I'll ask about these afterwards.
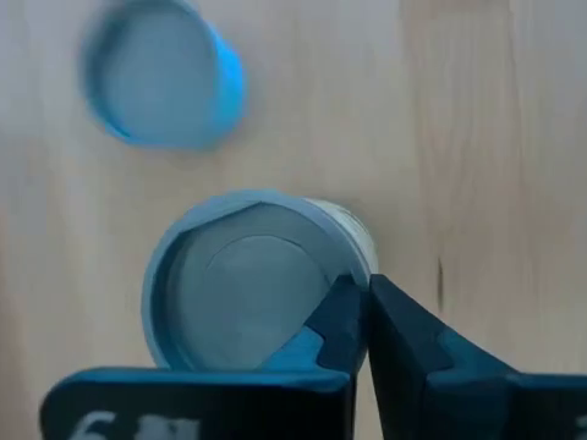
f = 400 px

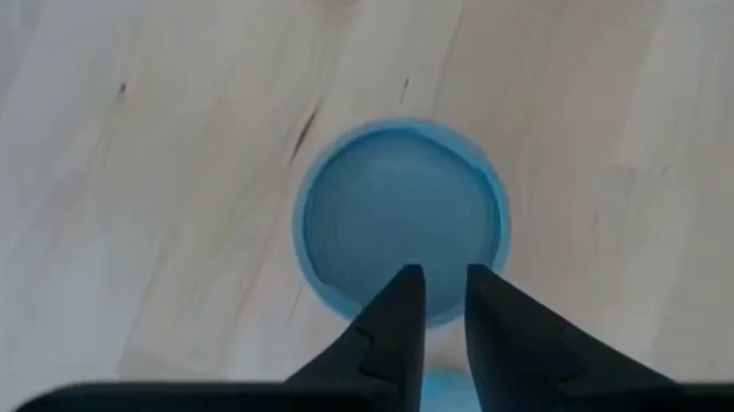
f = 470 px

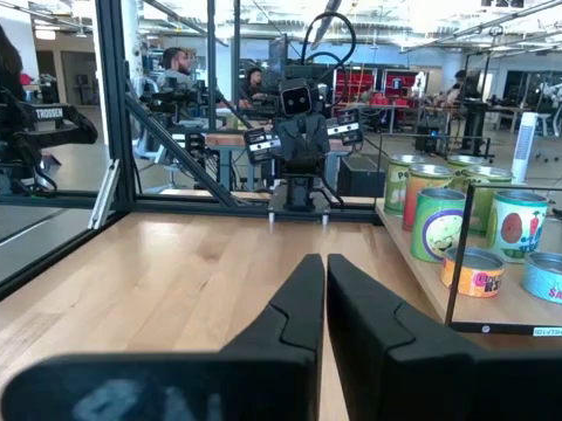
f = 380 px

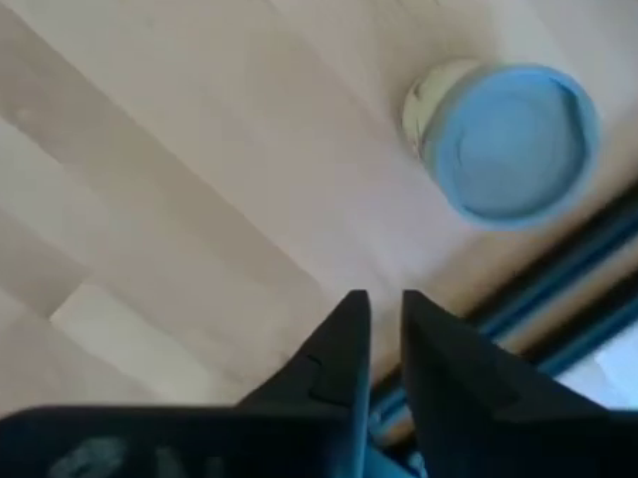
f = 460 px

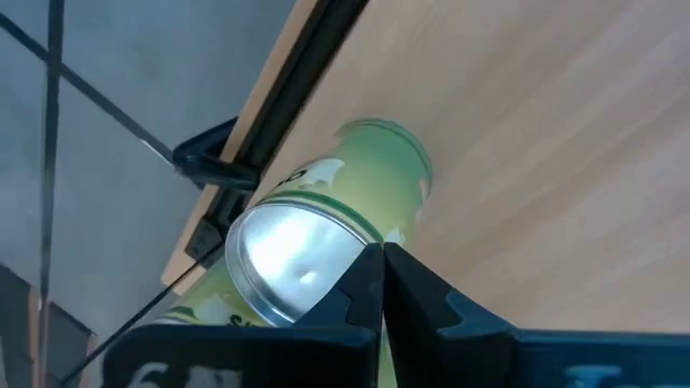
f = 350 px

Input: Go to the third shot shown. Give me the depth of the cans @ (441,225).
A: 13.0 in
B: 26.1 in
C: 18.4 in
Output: C
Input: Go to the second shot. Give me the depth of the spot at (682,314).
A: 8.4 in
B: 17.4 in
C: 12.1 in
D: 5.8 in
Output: A
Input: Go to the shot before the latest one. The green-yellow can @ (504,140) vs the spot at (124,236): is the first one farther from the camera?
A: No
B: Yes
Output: A
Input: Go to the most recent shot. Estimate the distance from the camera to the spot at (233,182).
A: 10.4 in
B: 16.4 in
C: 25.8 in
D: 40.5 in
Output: A
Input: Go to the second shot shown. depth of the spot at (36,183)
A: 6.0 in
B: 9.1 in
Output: B
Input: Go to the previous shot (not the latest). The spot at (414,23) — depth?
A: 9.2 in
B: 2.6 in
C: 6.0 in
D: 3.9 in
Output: A
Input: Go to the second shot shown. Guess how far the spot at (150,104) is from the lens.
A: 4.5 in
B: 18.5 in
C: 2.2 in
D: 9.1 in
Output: D
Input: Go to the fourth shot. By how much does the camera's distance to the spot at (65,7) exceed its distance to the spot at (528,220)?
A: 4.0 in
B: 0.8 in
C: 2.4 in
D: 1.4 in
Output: D
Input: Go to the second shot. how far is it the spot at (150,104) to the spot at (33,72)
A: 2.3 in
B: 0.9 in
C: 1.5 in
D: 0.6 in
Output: A
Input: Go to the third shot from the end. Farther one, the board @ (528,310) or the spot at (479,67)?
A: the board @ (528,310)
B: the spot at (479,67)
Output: B
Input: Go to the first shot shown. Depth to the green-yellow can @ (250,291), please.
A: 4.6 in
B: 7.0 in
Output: A
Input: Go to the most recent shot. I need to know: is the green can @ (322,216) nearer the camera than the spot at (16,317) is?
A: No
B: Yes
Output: B
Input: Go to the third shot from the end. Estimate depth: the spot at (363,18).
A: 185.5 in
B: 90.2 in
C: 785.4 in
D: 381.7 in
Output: A
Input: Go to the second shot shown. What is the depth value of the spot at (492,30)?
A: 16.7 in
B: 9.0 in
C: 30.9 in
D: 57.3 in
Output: B
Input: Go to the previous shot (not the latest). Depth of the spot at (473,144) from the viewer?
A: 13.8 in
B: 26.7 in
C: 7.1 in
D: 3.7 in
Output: C
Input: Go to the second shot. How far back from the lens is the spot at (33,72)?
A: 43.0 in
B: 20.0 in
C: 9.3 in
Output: C
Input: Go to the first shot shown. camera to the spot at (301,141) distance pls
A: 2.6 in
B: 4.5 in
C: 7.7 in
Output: C
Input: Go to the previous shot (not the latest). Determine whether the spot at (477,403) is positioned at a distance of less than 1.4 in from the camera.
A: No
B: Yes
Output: A
